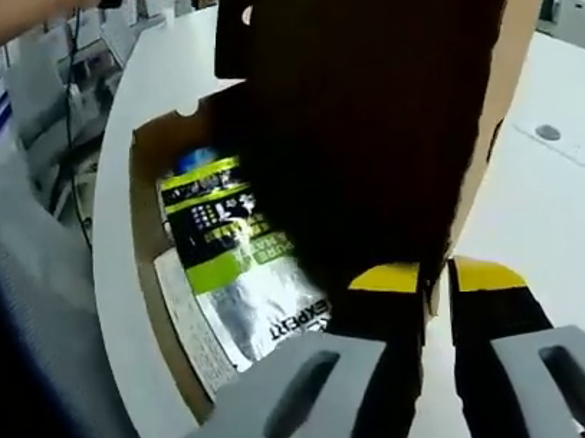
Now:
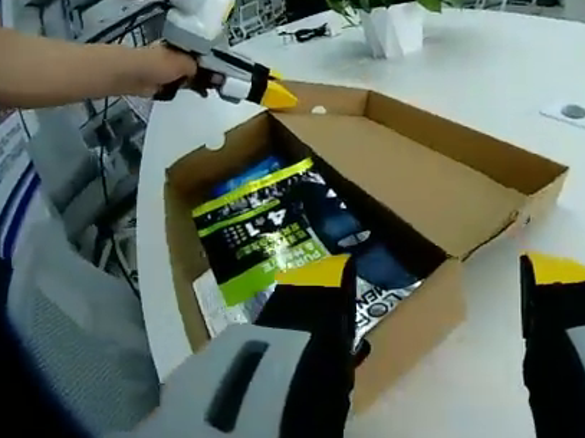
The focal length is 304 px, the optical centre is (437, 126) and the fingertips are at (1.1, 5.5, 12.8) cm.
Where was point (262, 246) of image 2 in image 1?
[232, 231]
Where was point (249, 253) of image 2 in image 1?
[219, 237]
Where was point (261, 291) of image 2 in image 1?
[230, 281]
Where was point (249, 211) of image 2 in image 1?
[220, 191]
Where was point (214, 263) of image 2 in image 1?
[181, 244]
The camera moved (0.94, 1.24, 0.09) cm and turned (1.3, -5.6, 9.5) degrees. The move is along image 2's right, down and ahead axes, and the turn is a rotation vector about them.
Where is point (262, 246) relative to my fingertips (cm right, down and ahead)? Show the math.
Same point in image 1: (232, 231)
Lens distortion: too large to triangulate
Depth: about 16.6 cm
Right of the camera: about -11.7 cm
Down from the camera: about 8.0 cm
Offset = (right, down, depth) - fingertips = (-11.7, 8.0, 16.6) - (1.1, 5.5, 12.8) = (-12.8, 2.5, 3.8) cm
Would closing now pinch that exact spot? no
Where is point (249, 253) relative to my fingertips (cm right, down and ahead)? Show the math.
Same point in image 1: (219, 237)
Lens distortion: too large to triangulate
Depth: about 15.8 cm
Right of the camera: about -12.4 cm
Down from the camera: about 8.3 cm
Offset = (right, down, depth) - fingertips = (-12.4, 8.3, 15.8) - (1.1, 5.5, 12.8) = (-13.5, 2.8, 3.0) cm
Would closing now pinch that exact spot? no
